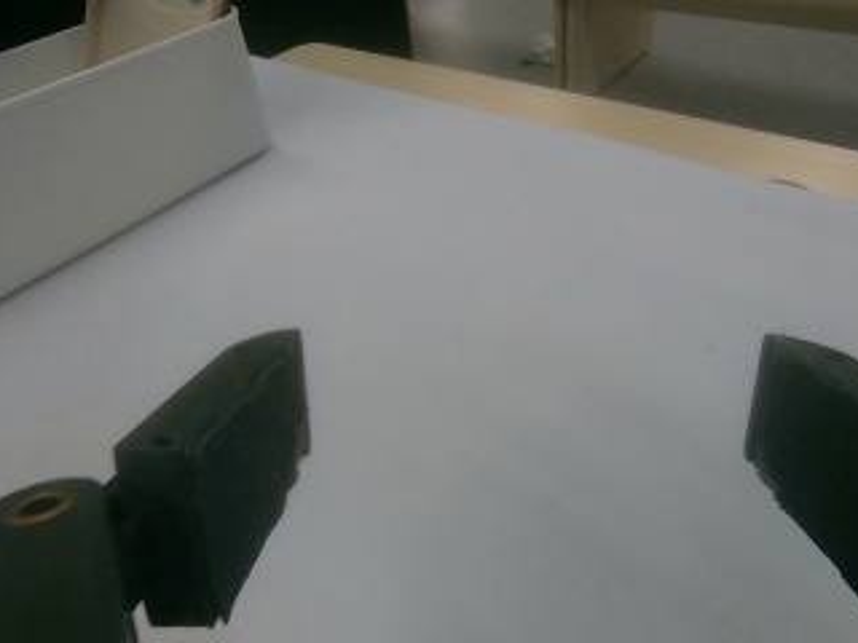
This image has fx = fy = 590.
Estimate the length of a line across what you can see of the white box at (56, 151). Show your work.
Physical size ≈ 13.8 cm
Endpoints: (5, 54), (103, 239)
Size in the image = √((103 − 5)² + (239 − 54)²) = 209 px
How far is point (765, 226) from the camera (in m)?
0.314
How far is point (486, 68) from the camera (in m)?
2.285
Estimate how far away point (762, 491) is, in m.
0.208
